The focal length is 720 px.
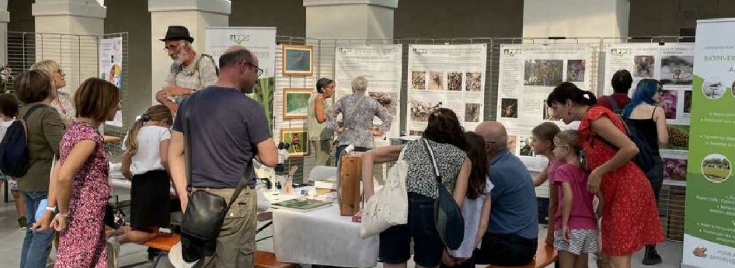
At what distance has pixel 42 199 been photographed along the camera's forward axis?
442cm

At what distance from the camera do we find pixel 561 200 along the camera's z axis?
12.8ft

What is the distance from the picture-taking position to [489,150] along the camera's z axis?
13.0 ft

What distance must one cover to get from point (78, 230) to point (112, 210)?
0.82ft

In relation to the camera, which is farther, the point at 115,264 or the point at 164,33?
the point at 164,33

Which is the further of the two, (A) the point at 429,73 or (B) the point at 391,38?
(B) the point at 391,38

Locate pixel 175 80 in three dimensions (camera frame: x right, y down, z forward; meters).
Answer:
(-1.49, -0.42, 5.62)

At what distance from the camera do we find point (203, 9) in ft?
31.3

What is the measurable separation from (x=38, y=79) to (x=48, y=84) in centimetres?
7

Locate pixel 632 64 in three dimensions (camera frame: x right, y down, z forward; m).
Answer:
(2.31, -0.60, 6.19)

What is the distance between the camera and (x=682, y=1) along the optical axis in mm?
11045

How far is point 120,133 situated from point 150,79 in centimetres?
180

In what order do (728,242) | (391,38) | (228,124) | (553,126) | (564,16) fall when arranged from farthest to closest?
(391,38) → (564,16) → (728,242) → (553,126) → (228,124)

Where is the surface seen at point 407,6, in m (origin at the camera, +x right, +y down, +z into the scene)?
(0.77, -2.44, 13.81)

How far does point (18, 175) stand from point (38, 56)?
8.37 m

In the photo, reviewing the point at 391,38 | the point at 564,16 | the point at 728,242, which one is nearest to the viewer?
the point at 728,242

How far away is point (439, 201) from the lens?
11.1ft

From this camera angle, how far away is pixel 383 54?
25.8 ft

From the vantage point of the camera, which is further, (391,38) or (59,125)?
(391,38)

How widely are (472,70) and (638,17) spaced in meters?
5.71

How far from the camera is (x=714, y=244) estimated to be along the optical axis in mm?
5255

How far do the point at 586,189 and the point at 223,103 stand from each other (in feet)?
6.38

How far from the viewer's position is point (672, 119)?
6.06 metres
